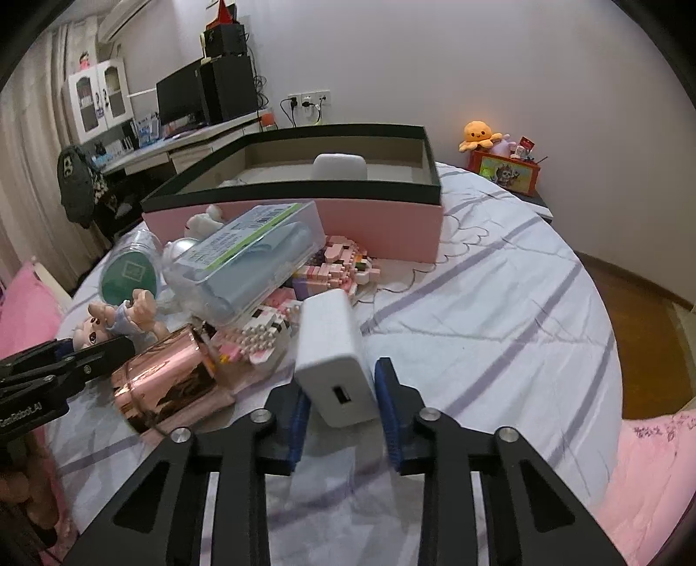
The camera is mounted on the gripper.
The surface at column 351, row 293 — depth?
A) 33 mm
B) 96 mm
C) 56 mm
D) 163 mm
D
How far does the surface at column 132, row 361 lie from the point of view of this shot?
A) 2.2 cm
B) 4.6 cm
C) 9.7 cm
C
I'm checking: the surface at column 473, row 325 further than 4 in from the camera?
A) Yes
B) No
A
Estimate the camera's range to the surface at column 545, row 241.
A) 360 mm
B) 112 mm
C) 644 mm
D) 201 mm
D
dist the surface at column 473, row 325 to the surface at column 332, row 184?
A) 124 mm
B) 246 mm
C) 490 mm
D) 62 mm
A
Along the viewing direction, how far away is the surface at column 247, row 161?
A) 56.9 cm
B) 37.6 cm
B
